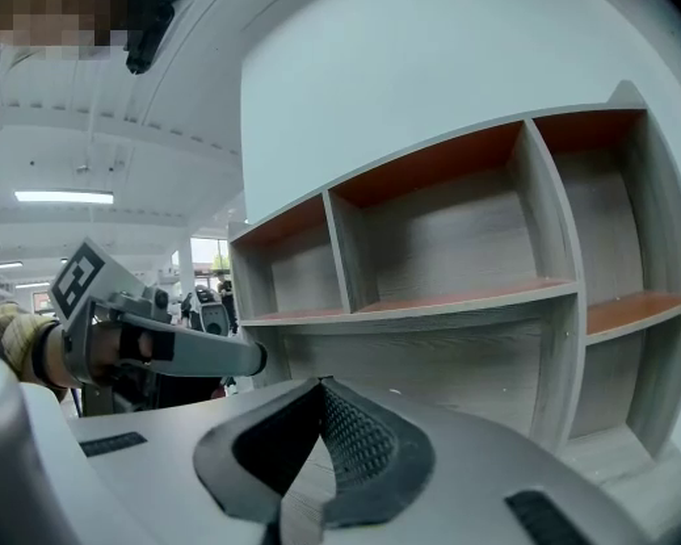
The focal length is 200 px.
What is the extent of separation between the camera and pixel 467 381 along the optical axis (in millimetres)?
321

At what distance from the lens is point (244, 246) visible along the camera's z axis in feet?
1.624

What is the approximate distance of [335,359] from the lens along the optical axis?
1.541ft

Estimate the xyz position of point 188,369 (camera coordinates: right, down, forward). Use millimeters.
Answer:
(-98, 64, 99)

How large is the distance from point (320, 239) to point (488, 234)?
0.359 meters

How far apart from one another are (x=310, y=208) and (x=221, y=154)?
7.877 feet

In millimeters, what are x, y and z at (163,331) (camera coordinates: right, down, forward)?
(-111, 37, 93)

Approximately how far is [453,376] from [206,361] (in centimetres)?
41.2

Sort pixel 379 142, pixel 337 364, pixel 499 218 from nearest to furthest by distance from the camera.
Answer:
pixel 499 218, pixel 379 142, pixel 337 364

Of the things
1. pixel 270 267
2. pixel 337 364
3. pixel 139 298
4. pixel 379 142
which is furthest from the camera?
pixel 270 267

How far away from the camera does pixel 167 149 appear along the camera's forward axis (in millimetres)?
1395

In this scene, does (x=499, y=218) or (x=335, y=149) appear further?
(x=335, y=149)

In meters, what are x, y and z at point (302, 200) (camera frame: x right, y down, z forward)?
(-0.068, -0.131, 0.342)

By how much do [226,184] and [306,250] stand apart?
2865 millimetres

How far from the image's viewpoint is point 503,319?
0.289 metres

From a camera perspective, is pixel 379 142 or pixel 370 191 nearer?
pixel 370 191

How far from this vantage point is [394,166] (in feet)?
0.906

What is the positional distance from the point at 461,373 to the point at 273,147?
78.8 centimetres

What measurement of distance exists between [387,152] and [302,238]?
0.959ft

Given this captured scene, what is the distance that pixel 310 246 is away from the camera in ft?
1.646

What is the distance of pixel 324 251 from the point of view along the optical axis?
48.2 centimetres

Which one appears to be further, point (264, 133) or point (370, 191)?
point (264, 133)

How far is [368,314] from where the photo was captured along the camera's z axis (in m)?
0.281
